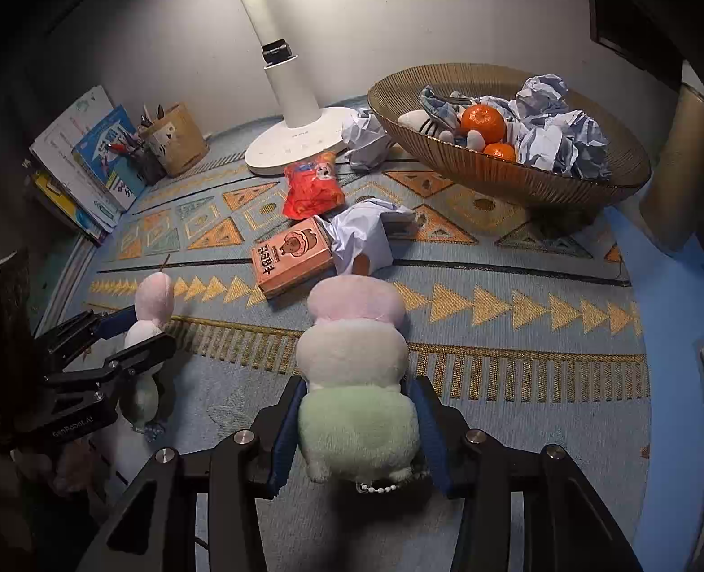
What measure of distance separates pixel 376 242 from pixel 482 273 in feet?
0.243

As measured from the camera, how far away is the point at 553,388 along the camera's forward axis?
12.0cm

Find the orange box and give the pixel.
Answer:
[291,257]

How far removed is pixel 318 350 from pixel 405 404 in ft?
0.151

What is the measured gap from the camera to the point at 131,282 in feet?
0.910

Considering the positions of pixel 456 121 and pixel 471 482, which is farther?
pixel 456 121

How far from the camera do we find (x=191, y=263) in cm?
25.3

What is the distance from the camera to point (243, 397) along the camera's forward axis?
162 mm

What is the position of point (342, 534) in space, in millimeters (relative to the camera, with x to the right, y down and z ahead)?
(-6, 134, 104)

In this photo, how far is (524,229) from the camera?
182mm

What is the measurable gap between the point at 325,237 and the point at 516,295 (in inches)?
5.37

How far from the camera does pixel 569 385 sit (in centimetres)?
11.8

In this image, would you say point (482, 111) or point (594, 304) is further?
point (482, 111)

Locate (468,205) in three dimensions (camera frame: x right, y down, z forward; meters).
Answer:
(0.095, -0.068, 0.207)

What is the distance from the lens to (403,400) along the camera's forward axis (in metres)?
0.104

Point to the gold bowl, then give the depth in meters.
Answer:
(509, 173), 0.128 meters

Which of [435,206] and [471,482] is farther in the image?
[435,206]

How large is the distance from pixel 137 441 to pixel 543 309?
1.103ft

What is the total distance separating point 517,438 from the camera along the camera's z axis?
0.112 m
